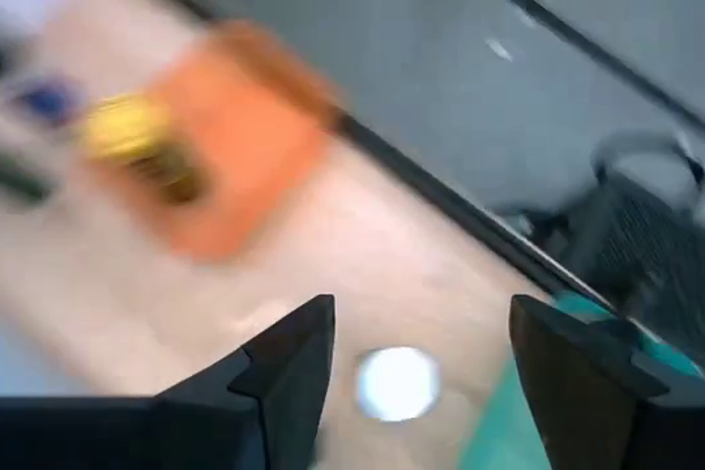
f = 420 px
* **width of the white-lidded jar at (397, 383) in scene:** 52 mm.
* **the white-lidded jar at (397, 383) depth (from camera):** 266 mm.
